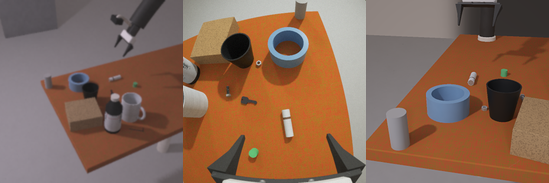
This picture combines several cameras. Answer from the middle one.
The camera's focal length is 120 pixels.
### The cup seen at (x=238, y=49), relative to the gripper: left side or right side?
Left

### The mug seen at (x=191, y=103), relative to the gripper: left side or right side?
Left

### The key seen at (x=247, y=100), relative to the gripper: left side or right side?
Left

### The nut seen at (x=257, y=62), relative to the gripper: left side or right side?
Left

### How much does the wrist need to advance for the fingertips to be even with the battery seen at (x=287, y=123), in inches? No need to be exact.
5 in

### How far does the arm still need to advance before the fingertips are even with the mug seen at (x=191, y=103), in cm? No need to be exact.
10 cm

